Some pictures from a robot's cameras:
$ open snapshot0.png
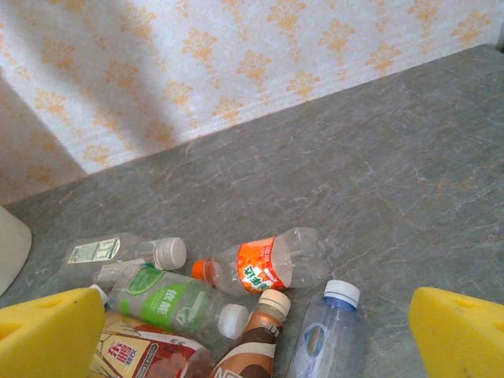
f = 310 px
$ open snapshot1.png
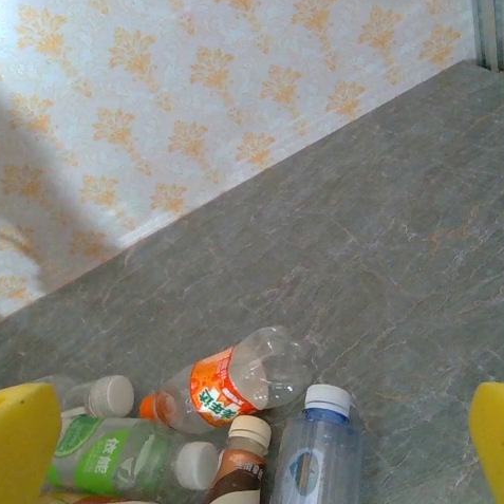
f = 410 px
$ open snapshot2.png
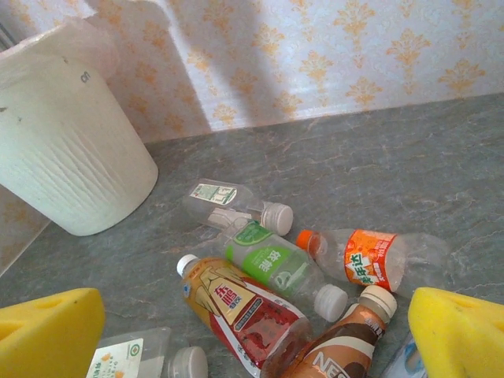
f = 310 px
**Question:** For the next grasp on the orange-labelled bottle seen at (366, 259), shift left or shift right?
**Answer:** Right

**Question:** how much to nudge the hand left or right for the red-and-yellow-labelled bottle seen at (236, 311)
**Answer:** 1.8 centimetres left

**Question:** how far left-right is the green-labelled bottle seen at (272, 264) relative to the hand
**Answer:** 1.7 centimetres right

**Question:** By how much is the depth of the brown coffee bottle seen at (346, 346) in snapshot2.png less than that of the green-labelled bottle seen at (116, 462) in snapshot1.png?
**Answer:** 6.3 centimetres

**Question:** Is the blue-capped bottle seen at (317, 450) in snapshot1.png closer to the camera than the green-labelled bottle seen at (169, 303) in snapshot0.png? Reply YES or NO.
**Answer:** YES

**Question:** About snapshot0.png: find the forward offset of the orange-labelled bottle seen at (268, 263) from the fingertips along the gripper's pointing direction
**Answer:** Roughly 17.6 centimetres

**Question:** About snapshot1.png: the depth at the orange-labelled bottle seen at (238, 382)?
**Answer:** Roughly 31.5 centimetres

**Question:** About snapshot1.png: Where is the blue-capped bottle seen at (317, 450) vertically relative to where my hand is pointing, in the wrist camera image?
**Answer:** 16.7 centimetres down

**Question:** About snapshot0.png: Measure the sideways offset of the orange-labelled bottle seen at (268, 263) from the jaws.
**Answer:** 1.3 centimetres right

